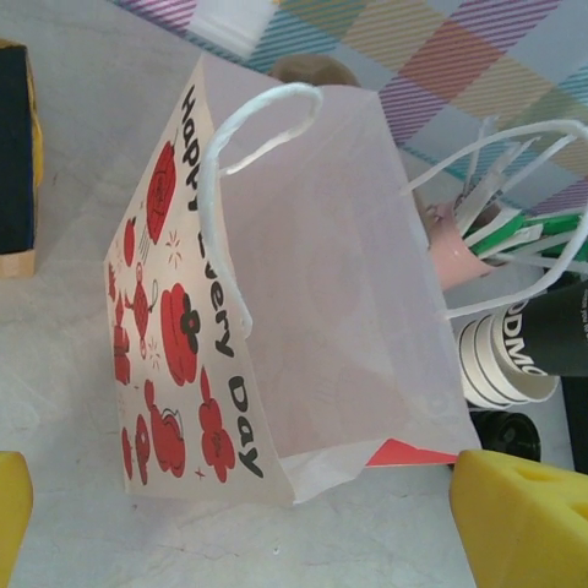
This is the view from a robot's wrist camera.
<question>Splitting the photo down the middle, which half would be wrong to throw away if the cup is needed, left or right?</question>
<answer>right</answer>
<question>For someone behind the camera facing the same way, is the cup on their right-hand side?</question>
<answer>yes</answer>
